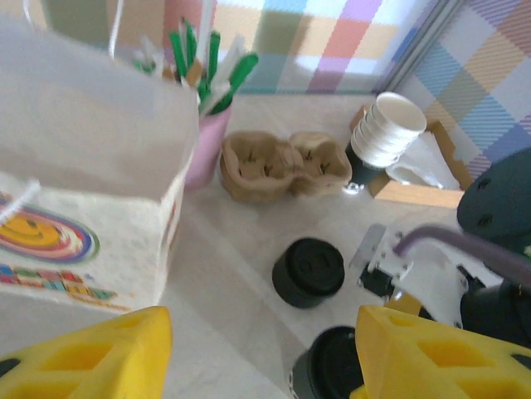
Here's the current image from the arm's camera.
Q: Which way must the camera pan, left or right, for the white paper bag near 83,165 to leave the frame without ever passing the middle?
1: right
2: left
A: 1
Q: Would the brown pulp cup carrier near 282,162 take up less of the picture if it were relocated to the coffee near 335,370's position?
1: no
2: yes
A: 1
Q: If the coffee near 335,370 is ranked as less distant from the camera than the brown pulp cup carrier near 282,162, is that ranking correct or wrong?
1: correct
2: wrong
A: 1
